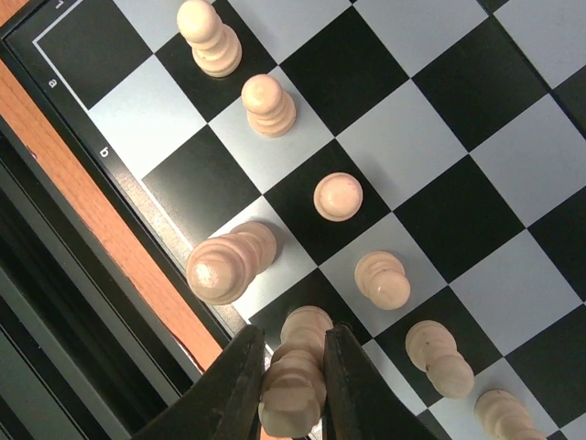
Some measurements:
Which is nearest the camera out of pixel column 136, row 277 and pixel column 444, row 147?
Pixel column 444, row 147

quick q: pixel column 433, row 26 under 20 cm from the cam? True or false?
True

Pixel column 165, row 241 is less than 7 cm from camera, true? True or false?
False

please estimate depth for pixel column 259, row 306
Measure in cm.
12.8 cm

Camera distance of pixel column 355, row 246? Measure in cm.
12.3 cm

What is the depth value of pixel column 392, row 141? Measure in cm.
12.1 cm

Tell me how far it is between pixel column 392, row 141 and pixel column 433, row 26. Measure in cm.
4.0 cm

